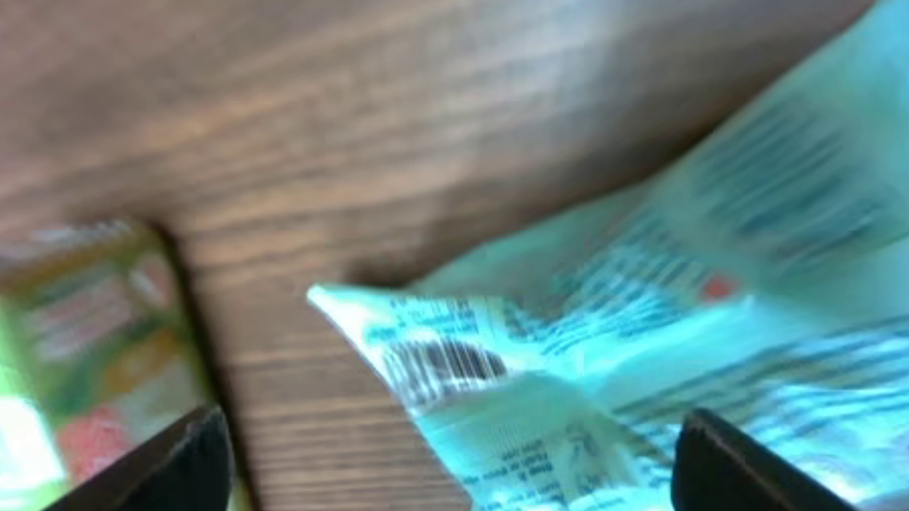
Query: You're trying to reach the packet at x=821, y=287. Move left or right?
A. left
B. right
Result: B.
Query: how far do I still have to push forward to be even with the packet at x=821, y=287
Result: 0.019 m
